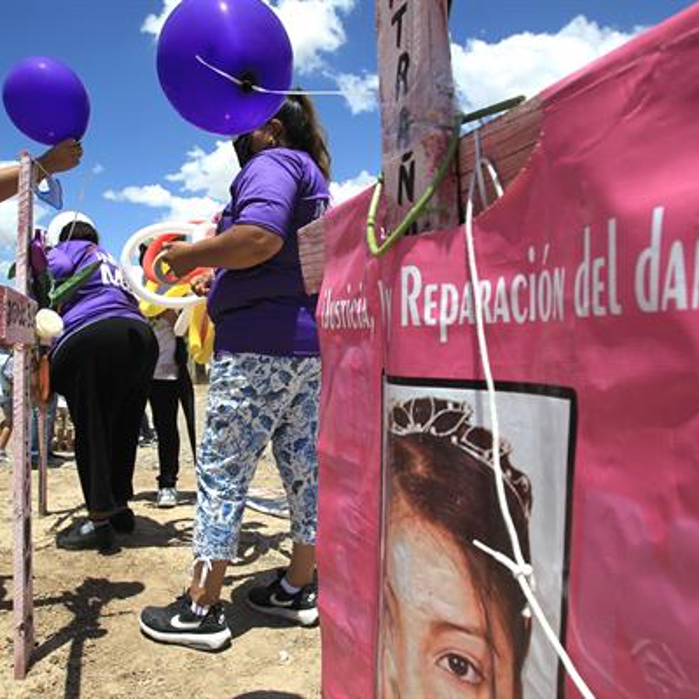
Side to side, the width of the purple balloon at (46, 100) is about 19.8 centimeters.
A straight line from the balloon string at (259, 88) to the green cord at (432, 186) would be 68.7 centimeters long.
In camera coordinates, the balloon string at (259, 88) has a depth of 151.5 centimeters.
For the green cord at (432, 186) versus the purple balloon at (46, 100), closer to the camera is the green cord.
